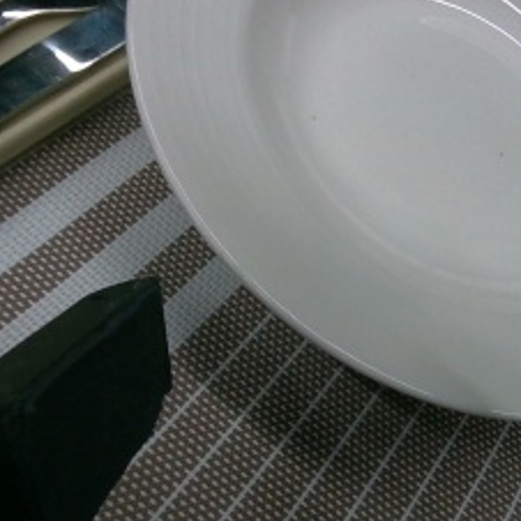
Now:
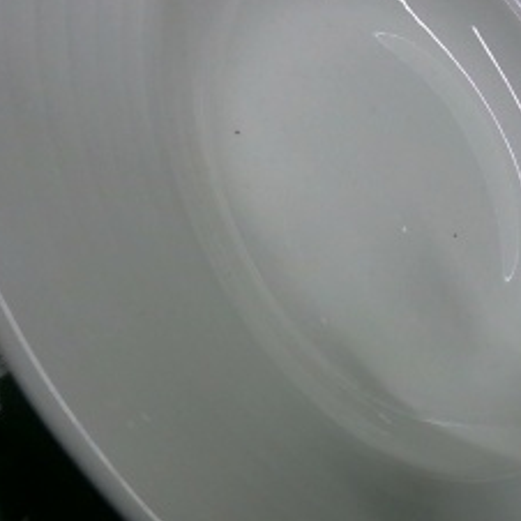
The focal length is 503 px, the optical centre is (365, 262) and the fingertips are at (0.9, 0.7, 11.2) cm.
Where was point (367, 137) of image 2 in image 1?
[414, 96]
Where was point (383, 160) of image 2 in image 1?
[430, 109]
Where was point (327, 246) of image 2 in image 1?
[394, 179]
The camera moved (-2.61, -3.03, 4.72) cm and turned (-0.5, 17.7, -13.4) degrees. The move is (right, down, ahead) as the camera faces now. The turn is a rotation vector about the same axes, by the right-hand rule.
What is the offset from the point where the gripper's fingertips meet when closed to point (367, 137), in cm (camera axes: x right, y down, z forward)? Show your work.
Same point in image 1: (414, 96)
Lens distortion: small
Without the rotation = (414, 96) rotated by (0.5, -17.7, 13.4) degrees = (297, 88)
Parallax in x = 297 - 367 = -70 px
Pixels from centre = 297 - 365 = -68 px
Depth = (focal length * move right - pixels from centre * move ahead) / parallax = (503 * (-2.61) - (-68) * 4.72) / (-70) = (-1312.83 - (-320.96)) / (-70) = -991.87 / (-70) = 14.2 cm
Right of the camera = (x - centre x) * depth / focal length = (367 - 365) * 14.2 / 503 = 0.1 cm
Down from the camera = (y - centre y) * depth / focal length = (137 - 262) * 14.2 / 503 = -3.5 cm
Offset = (right, down, depth) - fingertips = (0.1, -3.5, 14.2) - (0.9, 0.7, 11.2) = (-0.8, -4.2, 3.0) cm
Would the fingertips close on that exact spot? no
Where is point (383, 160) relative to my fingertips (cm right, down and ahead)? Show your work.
Same point in image 1: (430, 109)
Lens distortion: small
Without the rotation = (430, 109) rotated by (0.5, -17.7, 13.4) degrees = (309, 106)
Parallax in x = 309 - 383 = -74 px
Pixels from centre = 309 - 365 = -56 px
Depth = (focal length * move right - pixels from centre * move ahead) / parallax = (503 * (-2.61) - (-56) * 4.72) / (-74) = (-1312.83 - (-264.32)) / (-74) = -1048.51 / (-74) = 14.2 cm
Right of the camera = (x - centre x) * depth / focal length = (383 - 365) * 14.2 / 503 = 0.5 cm
Down from the camera = (y - centre y) * depth / focal length = (160 - 262) * 14.2 / 503 = -2.9 cm
Offset = (right, down, depth) - fingertips = (0.5, -2.9, 14.2) - (0.9, 0.7, 11.2) = (-0.4, -3.6, 3.0) cm
Would the fingertips close on that exact spot? no
